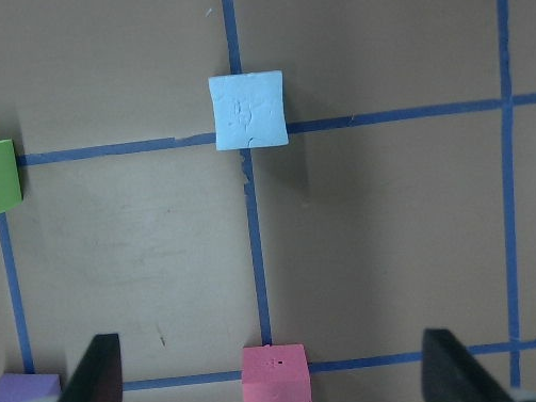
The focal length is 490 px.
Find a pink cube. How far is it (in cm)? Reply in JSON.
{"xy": [275, 374], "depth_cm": 44.1}
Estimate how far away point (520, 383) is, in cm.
48.7
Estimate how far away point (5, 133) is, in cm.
46.2
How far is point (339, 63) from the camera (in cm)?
44.5
